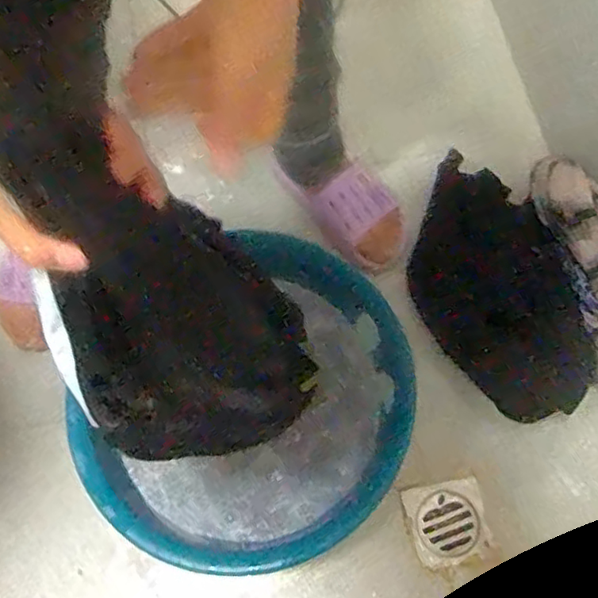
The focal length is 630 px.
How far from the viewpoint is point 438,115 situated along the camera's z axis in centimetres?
94.1

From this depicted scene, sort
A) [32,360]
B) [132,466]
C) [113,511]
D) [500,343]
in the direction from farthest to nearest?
[32,360], [500,343], [132,466], [113,511]

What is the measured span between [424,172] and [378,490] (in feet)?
1.477

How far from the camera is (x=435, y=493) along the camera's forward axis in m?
0.771

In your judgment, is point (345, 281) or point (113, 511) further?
point (345, 281)

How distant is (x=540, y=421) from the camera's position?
78.9cm

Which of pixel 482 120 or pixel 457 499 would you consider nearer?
pixel 457 499

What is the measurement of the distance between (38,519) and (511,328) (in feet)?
2.126

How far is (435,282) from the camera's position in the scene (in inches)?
32.81

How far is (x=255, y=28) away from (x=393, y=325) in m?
0.430

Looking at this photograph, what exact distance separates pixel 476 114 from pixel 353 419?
501 mm

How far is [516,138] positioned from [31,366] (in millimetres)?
771

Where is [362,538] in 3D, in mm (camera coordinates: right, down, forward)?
(77, 289, 760)

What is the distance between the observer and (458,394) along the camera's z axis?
80.2cm

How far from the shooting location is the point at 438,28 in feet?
3.284

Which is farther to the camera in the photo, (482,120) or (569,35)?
(482,120)

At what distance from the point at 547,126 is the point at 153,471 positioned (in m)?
0.706

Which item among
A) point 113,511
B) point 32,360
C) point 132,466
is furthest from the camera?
point 32,360

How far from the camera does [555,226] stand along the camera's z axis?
2.469ft

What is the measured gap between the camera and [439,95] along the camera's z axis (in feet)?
3.147

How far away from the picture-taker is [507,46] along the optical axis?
965 mm

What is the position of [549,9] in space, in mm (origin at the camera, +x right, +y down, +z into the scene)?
(341, -395, 858)

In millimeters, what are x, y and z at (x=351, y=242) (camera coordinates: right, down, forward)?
(71, -76, 849)
